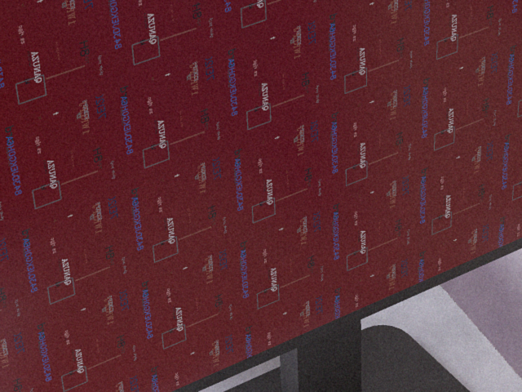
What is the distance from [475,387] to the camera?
4.044 feet

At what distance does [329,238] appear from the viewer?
1073 mm

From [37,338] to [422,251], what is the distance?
300 mm

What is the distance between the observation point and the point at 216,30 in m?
0.93

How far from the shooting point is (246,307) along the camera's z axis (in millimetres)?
1064

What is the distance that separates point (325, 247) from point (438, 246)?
10.4cm

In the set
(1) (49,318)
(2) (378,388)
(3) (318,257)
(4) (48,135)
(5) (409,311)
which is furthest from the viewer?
(5) (409,311)

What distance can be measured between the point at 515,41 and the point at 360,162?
13.6 cm

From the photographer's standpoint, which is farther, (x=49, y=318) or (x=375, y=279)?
(x=375, y=279)

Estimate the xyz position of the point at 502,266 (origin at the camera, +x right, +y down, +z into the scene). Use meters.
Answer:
(0.251, 0.073, 1.645)

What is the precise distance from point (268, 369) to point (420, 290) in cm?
16.8

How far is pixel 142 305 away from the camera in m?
1.01

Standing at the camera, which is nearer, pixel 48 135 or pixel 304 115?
pixel 48 135

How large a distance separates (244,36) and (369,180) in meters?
0.17

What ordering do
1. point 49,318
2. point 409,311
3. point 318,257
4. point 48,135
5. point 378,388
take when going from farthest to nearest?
1. point 409,311
2. point 378,388
3. point 318,257
4. point 49,318
5. point 48,135

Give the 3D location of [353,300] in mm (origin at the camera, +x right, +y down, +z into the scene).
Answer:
(65, 73, 1118)

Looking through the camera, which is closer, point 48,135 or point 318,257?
point 48,135

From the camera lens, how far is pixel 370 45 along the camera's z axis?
1.00 m

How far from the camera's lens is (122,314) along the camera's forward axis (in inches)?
39.60

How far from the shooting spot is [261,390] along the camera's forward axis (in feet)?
4.02

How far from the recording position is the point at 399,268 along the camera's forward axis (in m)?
1.13

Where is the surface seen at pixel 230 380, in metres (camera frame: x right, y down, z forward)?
(-0.024, 0.146, 1.250)

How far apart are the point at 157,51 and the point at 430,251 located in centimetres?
31.0
